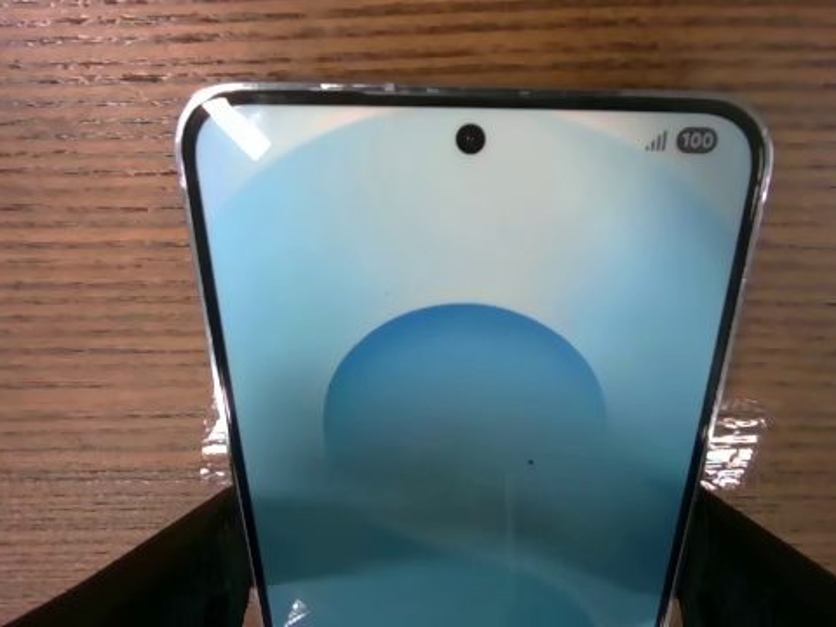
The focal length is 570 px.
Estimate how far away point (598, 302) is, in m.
0.07
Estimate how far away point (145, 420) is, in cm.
9.1
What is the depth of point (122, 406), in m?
0.09
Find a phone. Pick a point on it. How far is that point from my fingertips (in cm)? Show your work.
Where the fingertips would meet: pixel (464, 515), depth ≈ 9.5 cm
Phone: pixel (474, 244), depth ≈ 7.0 cm
Ahead = object depth − fingertip depth = 7.0 − 9.5 = -2.5 cm
Right of the fingertips ≈ 0.2 cm
Down from the fingertips ≈ -4.2 cm
Total distance = √(ahead² + right² + down²) = √((-2.5)² + 0.2² + (-4.2)²) = 4.9 cm
